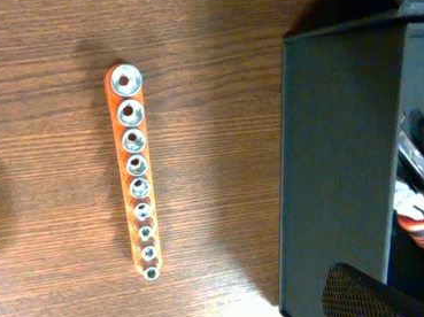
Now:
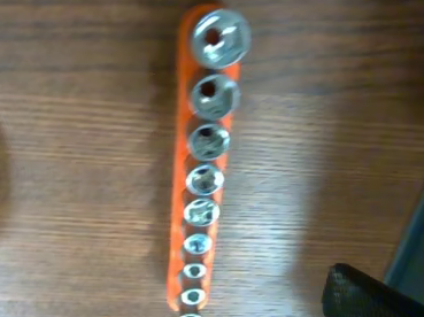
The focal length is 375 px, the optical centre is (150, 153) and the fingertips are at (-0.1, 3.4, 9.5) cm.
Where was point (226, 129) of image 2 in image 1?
[142, 131]
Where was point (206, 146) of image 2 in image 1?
[133, 144]
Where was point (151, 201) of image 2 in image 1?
[109, 196]
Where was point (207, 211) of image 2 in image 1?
[144, 187]
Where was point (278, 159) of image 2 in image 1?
[184, 151]
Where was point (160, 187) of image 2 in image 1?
[113, 184]
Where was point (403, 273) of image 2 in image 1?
[288, 215]
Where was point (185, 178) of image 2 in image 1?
[125, 167]
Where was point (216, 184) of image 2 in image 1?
[145, 166]
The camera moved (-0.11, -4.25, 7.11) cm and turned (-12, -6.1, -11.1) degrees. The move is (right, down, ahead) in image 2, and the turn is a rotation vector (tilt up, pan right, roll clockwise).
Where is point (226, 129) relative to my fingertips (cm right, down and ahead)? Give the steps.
Match in image 1: (142, 131)
Lens distortion: small
Corrected for the turn = (142, 131) rotated by (12, 6.1, 11.1) degrees = (195, 53)
Parallax in y = 53 - 129 = -76 px
Pixels from centre = 53 - 153 = -100 px
Depth = (focal length * move down - pixels from centre * move ahead) / parallax = (375 * (-4.25) - (-100) * 7.11) / (-76) = (-1593.75 - (-711)) / (-76) = -882.75 / (-76) = 11.6 cm
Right of the camera = (x - centre x) * depth / focal length = (226 - 150) * 11.6 / 375 = 2.4 cm
Down from the camera = (y - centre y) * depth / focal length = (129 - 153) * 11.6 / 375 = -0.7 cm
Offset = (right, down, depth) - fingertips = (2.4, -0.7, 11.6) - (-0.1, 3.4, 9.5) = (2.5, -4.1, 2.1) cm
If I closed now, would that point be between the fingertips? no
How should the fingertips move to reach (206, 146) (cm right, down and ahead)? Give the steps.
Match in image 1: (133, 144)
Lens distortion: small
Corrected for the turn = (133, 144) rotated by (12, 6.1, 11.1) degrees = (183, 65)
Parallax in y = 65 - 146 = -81 px
Pixels from centre = 65 - 153 = -88 px
Depth = (focal length * move down - pixels from centre * move ahead) / parallax = (375 * (-4.25) - (-88) * 7.11) / (-81) = (-1593.75 - (-625.68)) / (-81) = -968.07 / (-81) = 12.0 cm
Right of the camera = (x - centre x) * depth / focal length = (206 - 150) * 12.0 / 375 = 1.8 cm
Down from the camera = (y - centre y) * depth / focal length = (146 - 153) * 12.0 / 375 = -0.2 cm
Offset = (right, down, depth) - fingertips = (1.8, -0.2, 12.0) - (-0.1, 3.4, 9.5) = (1.9, -3.6, 2.5) cm
If I closed now, would that point be between the fingertips? no
